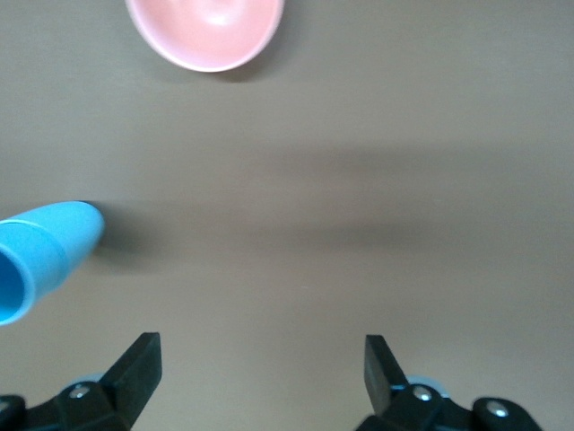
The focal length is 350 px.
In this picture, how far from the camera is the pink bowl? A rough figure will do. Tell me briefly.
35 cm or so.
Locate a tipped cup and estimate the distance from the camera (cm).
(46, 255), 30 cm
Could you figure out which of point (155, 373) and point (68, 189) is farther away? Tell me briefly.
point (68, 189)
